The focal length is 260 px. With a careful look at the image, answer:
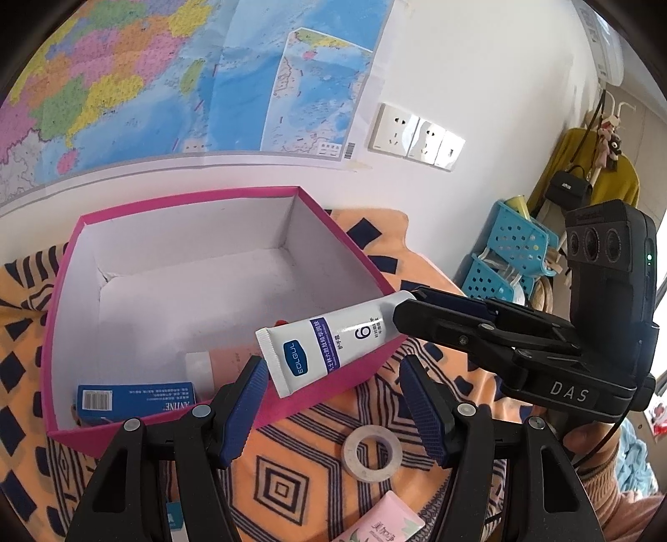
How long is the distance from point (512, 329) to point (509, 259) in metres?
0.740

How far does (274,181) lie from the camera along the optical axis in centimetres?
34.2

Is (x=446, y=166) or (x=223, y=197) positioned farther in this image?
(x=446, y=166)

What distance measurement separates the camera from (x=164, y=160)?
0.235m

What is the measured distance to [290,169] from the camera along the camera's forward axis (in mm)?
340

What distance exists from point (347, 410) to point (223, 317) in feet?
0.561

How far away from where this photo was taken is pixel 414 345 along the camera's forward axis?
0.317m

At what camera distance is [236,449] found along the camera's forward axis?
72mm

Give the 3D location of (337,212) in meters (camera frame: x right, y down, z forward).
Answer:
(0.004, -0.134, 0.411)

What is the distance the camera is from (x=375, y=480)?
7.19 inches

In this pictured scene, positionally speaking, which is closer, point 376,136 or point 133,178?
point 133,178

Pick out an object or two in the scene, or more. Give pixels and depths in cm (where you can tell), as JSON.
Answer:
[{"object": "pink sachet", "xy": [384, 523]}, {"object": "blue carton", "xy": [138, 400], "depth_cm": 13.1}, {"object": "pale pink tube", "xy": [225, 362], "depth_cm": 20.6}, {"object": "white tube", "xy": [333, 346], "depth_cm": 12.9}, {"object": "pink box", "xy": [62, 316]}]

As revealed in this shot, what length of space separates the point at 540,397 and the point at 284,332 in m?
0.117

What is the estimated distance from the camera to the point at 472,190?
22.94 inches

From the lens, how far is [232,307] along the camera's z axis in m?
0.288

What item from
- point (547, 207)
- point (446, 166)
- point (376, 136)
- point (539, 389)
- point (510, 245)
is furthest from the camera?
point (547, 207)

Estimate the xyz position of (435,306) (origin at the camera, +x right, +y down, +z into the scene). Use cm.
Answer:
(5.1, 0.7, 12.3)

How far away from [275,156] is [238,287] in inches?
7.38
